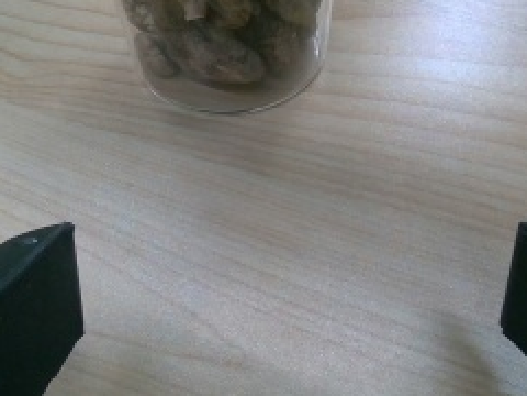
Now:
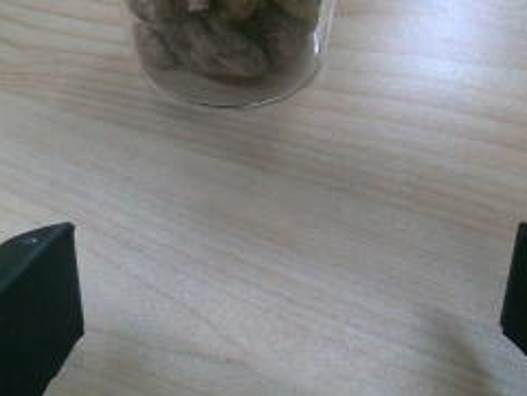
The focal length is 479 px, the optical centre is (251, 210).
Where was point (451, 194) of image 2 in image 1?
[451, 194]
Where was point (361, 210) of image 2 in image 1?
[360, 212]
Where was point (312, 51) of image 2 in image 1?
[312, 55]
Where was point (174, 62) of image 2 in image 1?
[175, 71]
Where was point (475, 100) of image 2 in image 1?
[476, 99]
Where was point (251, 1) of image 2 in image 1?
[245, 8]
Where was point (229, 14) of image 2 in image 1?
[224, 22]
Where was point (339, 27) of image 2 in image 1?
[338, 30]
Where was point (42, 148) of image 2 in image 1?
[48, 158]
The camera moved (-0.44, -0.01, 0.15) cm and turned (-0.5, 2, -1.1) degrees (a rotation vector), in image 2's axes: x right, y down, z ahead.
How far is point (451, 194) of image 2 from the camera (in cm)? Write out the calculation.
In image 1: (451, 194)
Lens distortion: small
Corrected for the turn = (451, 194) rotated by (0.5, -2, 1.1) degrees = (432, 194)
Parallax in x = 432 - 451 = -19 px
Pixels from centre = 432 - 251 = 181 px
Depth = (focal length × move right - pixels from centre × move ahead) / parallax = (479 × (-0.44) - 181 × 0.15) / (-19) = (-210.76 - 27.15) / (-19) = -237.91 / (-19) = 12.5 cm
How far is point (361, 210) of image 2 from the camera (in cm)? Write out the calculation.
In image 1: (360, 212)
Lens distortion: small
Corrected for the turn = (360, 212) rotated by (0.5, -2, 1.1) degrees = (343, 210)
Parallax in x = 343 - 361 = -18 px
Pixels from centre = 343 - 251 = 92 px
Depth = (focal length × move right - pixels from centre × move ahead) / parallax = (479 × (-0.44) - 92 × 0.15) / (-18) = (-210.76 - 13.8) / (-18) = -224.56 / (-18) = 12.5 cm
